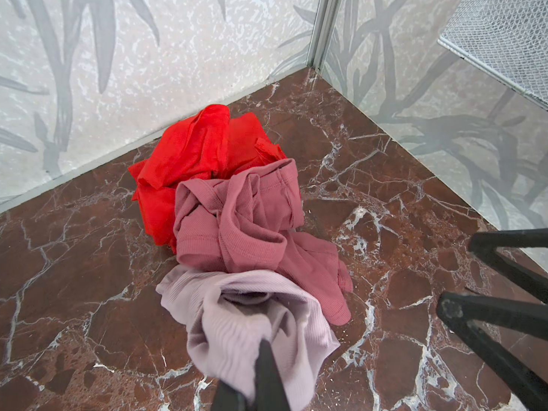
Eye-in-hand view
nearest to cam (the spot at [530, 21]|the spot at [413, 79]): The spot at [530, 21].
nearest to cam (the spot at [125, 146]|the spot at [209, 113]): The spot at [209, 113].
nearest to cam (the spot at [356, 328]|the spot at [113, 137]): The spot at [356, 328].
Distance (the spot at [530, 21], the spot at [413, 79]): 0.217 meters.
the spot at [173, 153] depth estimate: 0.326 meters.
